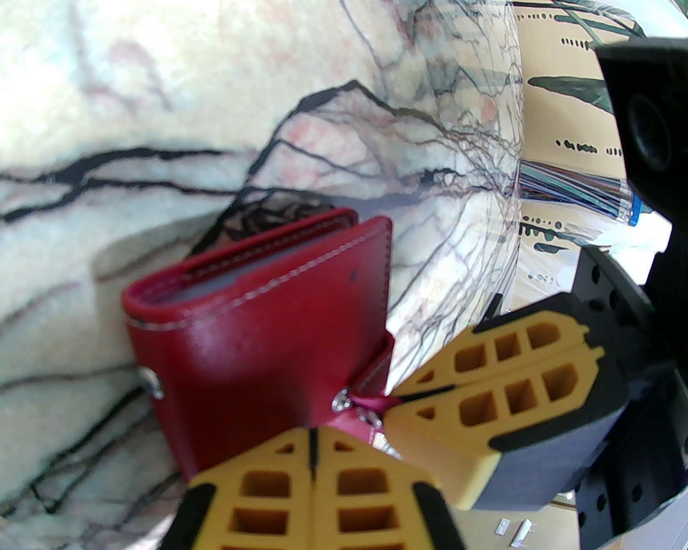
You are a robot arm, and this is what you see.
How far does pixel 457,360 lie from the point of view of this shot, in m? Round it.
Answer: Around 0.10 meters
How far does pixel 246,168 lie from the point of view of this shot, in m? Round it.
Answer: Around 0.08 meters
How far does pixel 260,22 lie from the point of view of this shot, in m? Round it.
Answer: Around 0.07 meters
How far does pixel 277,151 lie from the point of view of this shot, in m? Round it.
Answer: Around 0.08 meters
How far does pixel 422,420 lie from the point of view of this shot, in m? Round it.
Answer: Around 0.09 meters
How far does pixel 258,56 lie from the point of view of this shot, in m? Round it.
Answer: Around 0.07 meters
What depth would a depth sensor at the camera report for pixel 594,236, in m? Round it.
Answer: Around 0.48 meters
